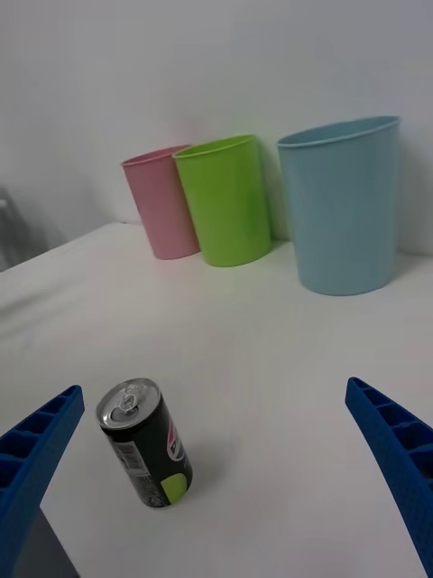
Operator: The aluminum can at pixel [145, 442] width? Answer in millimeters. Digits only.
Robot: 50
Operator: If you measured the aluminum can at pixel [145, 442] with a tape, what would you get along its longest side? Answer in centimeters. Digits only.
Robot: 11.2
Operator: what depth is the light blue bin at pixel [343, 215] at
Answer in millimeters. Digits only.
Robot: 461
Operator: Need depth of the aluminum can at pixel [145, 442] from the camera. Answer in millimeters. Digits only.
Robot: 264
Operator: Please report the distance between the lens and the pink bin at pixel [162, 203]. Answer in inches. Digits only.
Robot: 28.9
